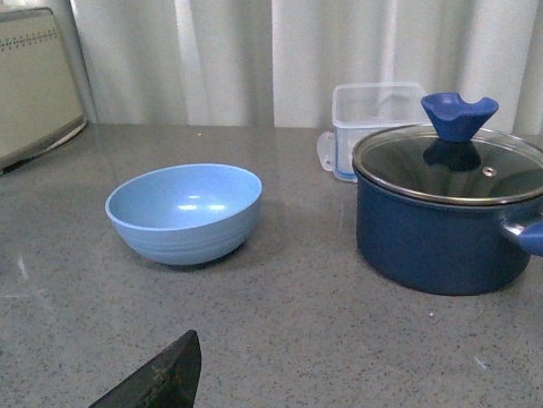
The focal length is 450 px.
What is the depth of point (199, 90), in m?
0.731
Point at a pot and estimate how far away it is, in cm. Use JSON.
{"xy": [453, 222], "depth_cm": 32.2}
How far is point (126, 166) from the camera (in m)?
0.611
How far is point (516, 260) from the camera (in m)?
0.355
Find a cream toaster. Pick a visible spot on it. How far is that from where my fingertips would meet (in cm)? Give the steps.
Where the fingertips would meet: pixel (374, 343), depth ≈ 10.0 cm
Cream toaster: pixel (29, 111), depth ≈ 61.3 cm
Forward = object depth - fingertip depth = 61.3 - 10.0 = 51.3 cm
Right of the fingertips ≈ -43.2 cm
Down from the fingertips ≈ -20.2 cm
Distance = √(forward² + right² + down²) = √(51.3² + (-43.2)² + (-20.2)²) = 70.0 cm
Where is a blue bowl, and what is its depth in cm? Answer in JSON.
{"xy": [183, 214], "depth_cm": 45.3}
